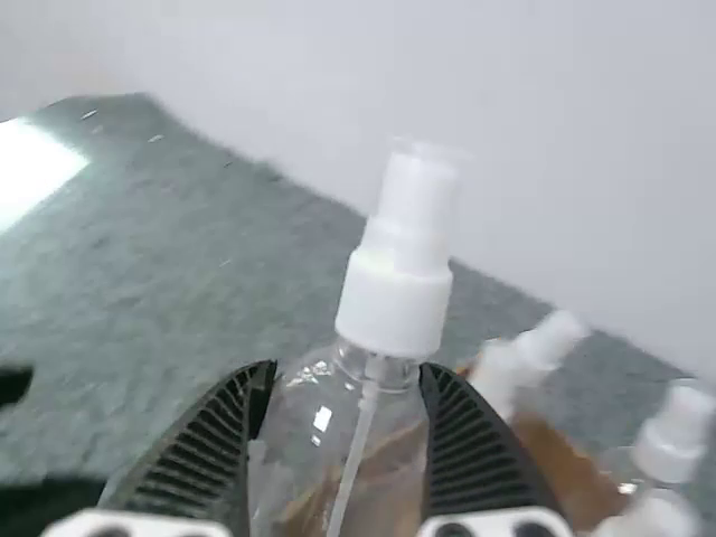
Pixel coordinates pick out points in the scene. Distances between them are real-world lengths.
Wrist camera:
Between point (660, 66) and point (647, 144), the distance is 57 mm.
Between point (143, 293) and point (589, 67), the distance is 380 mm.
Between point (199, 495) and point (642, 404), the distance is 443 mm.
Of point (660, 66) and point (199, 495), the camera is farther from point (660, 66).
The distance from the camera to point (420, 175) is 103 mm.
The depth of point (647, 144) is 387 mm.
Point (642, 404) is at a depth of 432 mm.
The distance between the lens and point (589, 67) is 382 mm.
